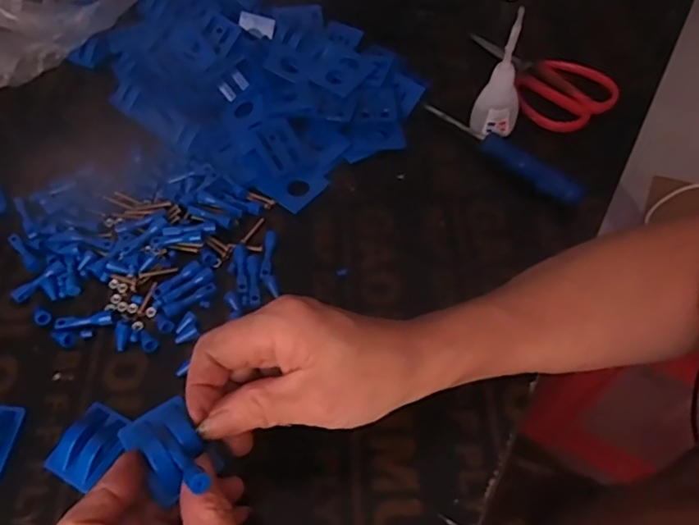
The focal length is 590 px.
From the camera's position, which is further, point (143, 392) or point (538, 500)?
point (538, 500)

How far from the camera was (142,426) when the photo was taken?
0.941 feet

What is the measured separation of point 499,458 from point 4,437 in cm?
28.6

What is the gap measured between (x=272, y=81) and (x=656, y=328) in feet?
1.13

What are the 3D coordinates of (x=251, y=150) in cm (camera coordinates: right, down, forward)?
(-7.6, -8.7, 46.0)

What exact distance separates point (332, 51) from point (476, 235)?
0.715ft

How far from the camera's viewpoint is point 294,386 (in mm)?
280

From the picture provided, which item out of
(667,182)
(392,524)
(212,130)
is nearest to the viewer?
(392,524)

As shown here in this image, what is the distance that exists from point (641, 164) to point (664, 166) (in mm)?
59

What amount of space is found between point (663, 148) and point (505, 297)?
4.981ft

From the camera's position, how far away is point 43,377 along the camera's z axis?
37.0 centimetres

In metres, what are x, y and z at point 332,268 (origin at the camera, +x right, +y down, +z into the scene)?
(-0.012, 0.004, 0.407)

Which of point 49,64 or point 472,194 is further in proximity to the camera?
point 49,64

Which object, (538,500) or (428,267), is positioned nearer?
(428,267)

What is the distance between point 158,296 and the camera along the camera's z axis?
39.5 centimetres

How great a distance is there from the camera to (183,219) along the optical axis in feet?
1.42

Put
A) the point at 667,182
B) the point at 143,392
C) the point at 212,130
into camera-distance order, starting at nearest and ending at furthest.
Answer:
the point at 143,392, the point at 212,130, the point at 667,182

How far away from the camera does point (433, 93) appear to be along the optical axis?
0.52 meters

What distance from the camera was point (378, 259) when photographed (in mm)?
413

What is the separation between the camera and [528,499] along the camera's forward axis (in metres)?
0.51

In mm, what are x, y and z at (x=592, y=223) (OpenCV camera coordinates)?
(175, -28, 424)

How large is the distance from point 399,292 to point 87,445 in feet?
0.69

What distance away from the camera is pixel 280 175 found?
0.46 metres
